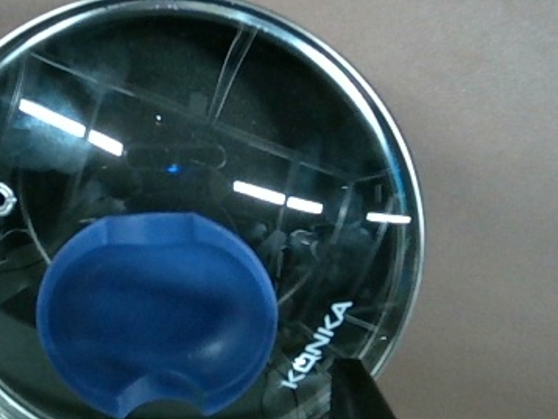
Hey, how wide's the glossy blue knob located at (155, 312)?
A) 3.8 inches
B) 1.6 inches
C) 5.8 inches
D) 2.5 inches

D) 2.5 inches

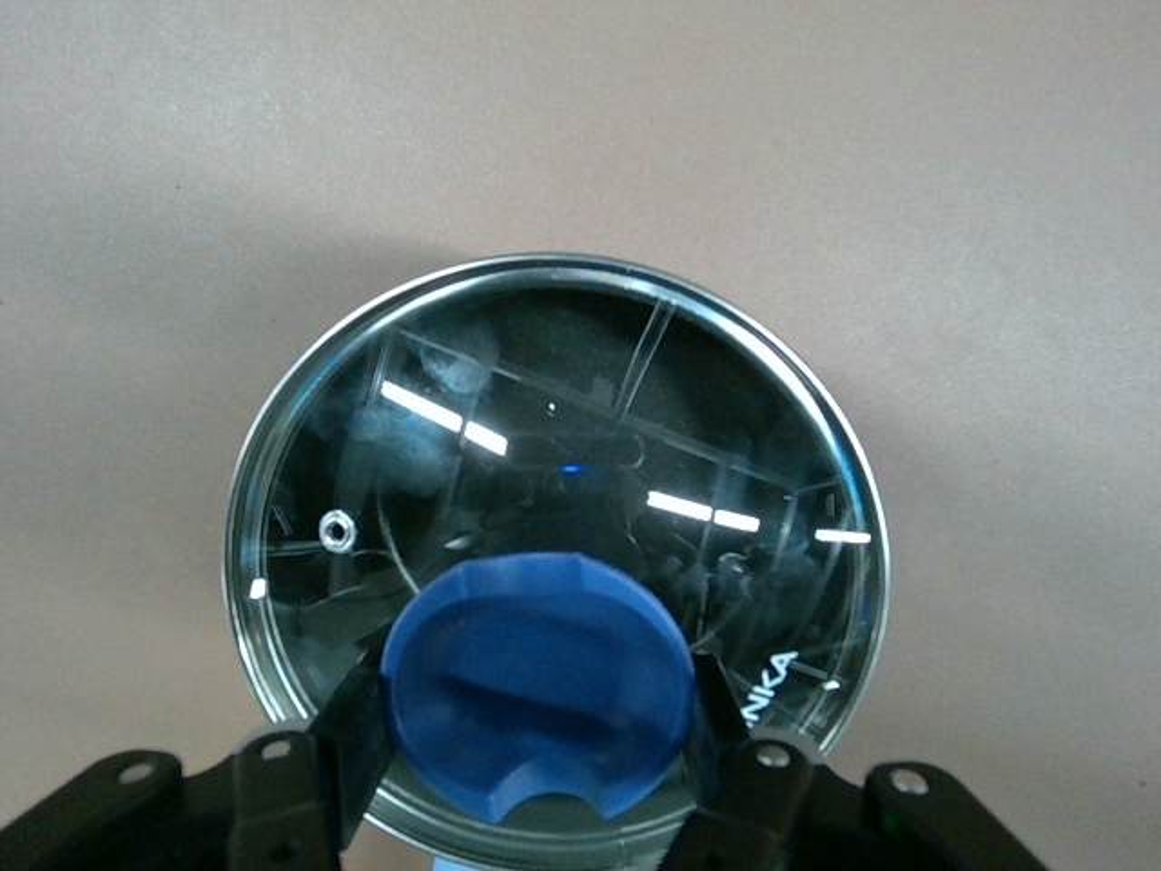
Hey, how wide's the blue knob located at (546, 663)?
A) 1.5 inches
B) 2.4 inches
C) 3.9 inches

B) 2.4 inches

